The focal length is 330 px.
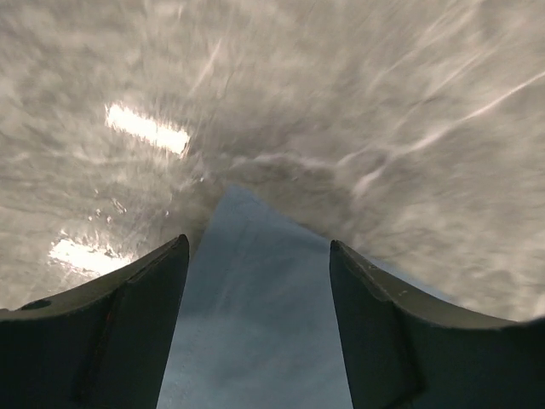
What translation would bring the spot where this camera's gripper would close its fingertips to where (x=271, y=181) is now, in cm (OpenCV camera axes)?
(0.6, -3.0, 1.4)

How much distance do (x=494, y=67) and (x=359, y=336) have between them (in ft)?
0.530

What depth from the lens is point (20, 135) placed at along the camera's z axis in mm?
143

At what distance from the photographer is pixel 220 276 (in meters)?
0.167

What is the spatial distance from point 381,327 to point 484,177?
143mm

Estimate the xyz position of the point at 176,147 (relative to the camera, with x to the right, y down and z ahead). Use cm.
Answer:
(-4.4, -2.7, 15.4)

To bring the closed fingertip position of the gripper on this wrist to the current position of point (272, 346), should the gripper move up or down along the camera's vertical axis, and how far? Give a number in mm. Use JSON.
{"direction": "down", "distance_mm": 57}

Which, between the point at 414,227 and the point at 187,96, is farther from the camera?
the point at 414,227

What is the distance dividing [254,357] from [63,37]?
175 mm

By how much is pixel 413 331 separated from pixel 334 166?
114 mm

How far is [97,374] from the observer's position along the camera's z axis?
2.93 inches

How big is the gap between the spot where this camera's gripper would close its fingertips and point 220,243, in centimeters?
2.4

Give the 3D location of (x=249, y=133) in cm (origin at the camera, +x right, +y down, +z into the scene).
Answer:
(-1.1, -3.5, 15.8)

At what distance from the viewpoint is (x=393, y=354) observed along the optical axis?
72 millimetres

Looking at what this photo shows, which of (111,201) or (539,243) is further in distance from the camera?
(539,243)

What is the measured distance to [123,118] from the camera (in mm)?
149

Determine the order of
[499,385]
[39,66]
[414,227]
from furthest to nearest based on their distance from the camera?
[414,227] > [39,66] > [499,385]

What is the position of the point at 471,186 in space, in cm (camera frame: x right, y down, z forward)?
(11.0, -1.1, 18.1)

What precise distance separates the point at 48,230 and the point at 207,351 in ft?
0.316

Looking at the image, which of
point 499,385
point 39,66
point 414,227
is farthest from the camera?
point 414,227

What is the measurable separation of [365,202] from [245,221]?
2.47 inches

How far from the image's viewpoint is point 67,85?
0.143m

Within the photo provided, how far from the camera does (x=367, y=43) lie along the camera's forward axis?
161mm

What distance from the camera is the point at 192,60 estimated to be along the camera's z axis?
150mm

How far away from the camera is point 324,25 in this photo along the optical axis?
0.513 feet

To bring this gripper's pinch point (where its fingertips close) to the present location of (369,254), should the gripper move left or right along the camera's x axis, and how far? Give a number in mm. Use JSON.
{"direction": "right", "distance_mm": 58}

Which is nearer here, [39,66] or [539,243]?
[39,66]
